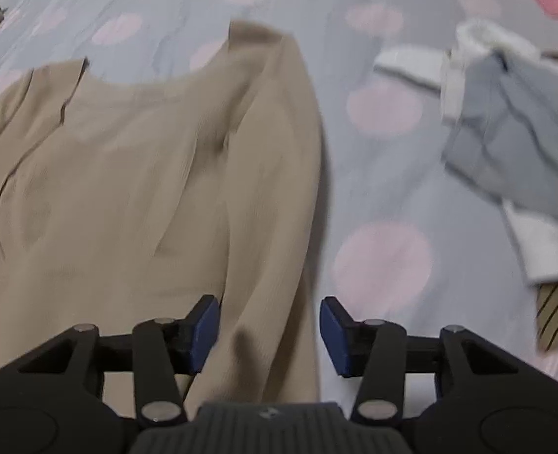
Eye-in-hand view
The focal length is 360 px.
Prompt: What is the distance between the camera and the spot at column 230, row 271? No need to be exact.
Response: 243 millimeters.

Prompt: The spot at column 29, row 24 is how far from the camera? No need to be exact.
Response: 461 millimeters.

Prompt: What distance separates the spot at column 332, row 211 from the camera? No need to be exact.
Response: 276 millimeters.

